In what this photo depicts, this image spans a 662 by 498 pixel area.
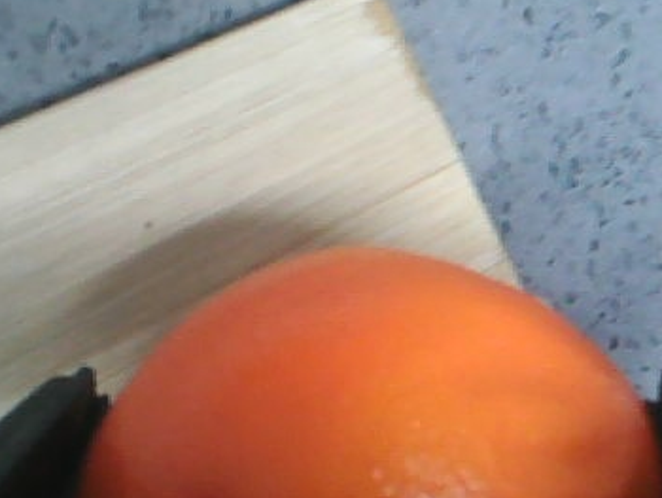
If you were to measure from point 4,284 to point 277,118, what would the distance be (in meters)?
0.047

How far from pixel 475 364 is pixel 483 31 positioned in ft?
0.327

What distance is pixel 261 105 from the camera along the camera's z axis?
147 mm

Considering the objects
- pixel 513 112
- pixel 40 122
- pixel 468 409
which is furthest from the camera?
pixel 513 112

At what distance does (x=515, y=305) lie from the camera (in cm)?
10.4

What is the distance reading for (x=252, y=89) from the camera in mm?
146

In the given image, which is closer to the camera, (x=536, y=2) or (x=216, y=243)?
(x=216, y=243)

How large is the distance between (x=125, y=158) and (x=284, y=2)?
0.044 metres

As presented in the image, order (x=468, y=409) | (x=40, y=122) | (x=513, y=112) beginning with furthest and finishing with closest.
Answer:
(x=513, y=112) → (x=40, y=122) → (x=468, y=409)

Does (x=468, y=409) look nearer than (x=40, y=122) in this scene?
Yes

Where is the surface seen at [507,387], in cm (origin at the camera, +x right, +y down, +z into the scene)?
(1.8, 1.4, 9.2)

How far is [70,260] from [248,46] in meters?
0.043

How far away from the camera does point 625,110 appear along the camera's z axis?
182mm

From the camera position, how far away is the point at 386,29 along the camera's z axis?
0.153m

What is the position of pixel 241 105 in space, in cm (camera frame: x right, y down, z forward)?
(-1.4, -2.3, 14.6)

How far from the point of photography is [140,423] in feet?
0.319

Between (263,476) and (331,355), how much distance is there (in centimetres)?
1.3

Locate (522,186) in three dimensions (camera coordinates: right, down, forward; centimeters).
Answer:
(3.7, -1.2, 17.6)

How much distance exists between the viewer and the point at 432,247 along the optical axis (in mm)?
153

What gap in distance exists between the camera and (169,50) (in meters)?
0.159

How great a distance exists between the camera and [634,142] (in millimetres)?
183

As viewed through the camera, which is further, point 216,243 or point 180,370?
point 216,243
